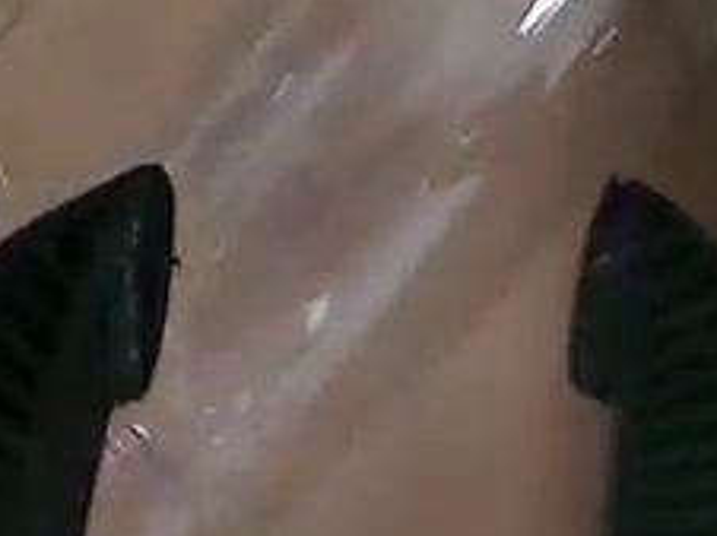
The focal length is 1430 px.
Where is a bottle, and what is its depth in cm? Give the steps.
Pixel: (448, 84)
Opposite edges: (234, 61), (569, 205)
Size in the image = √((569 − 234)² + (205 − 61)²) = 365 px
Real size ≈ 5.2 cm
Distance from the camera = focal length × real size / size in the image = 1430 × 5.2 / 365 = 20.4 cm
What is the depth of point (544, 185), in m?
0.197
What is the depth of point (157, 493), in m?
0.209
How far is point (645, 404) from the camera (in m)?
0.106
